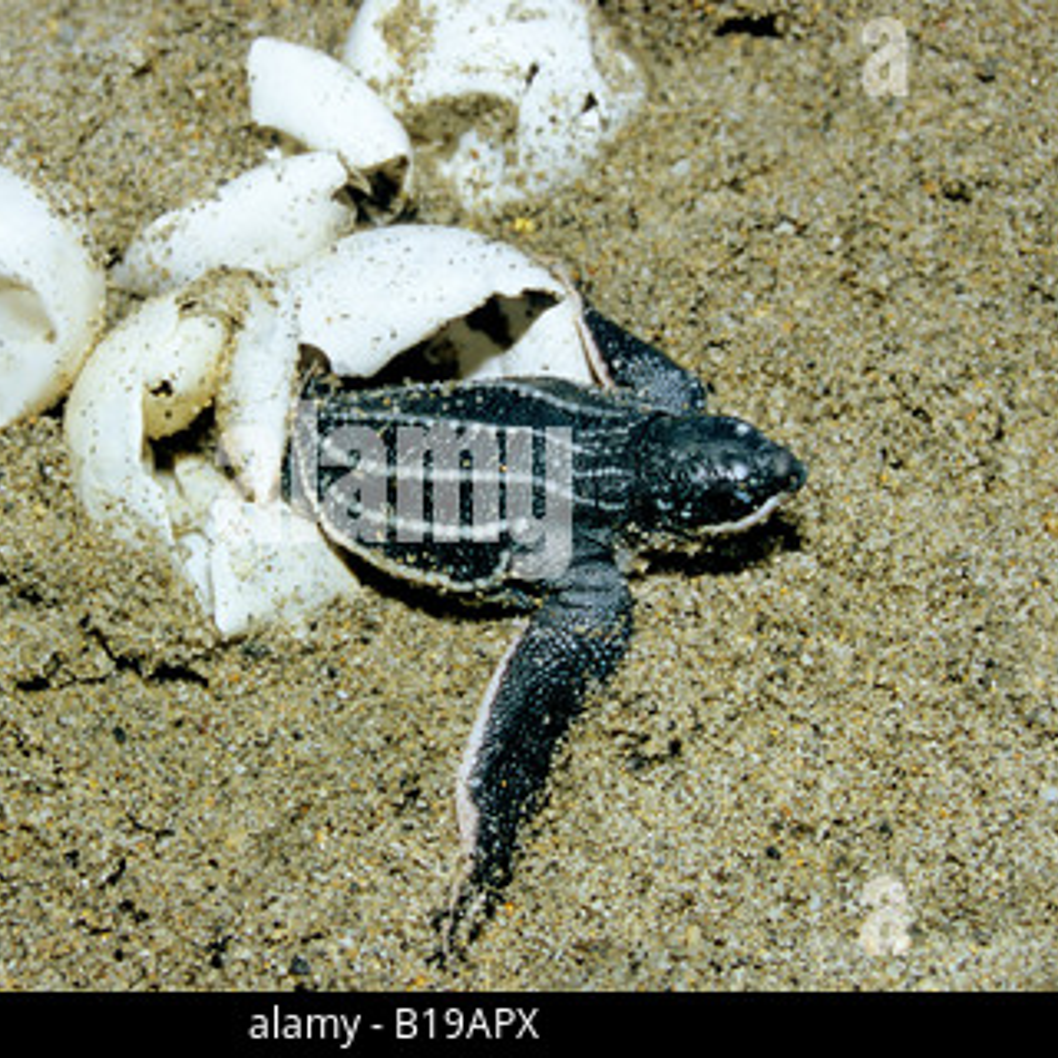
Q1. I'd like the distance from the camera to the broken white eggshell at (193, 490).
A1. Around 24.3 cm

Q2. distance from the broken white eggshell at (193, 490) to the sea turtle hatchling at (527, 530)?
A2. Around 5.4 cm

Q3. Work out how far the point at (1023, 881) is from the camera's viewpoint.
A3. Around 22.0 cm

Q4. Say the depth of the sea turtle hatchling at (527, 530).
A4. Around 24.3 cm

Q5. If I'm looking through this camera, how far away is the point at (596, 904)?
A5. Around 22.3 cm

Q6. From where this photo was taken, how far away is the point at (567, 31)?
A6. Around 25.5 cm

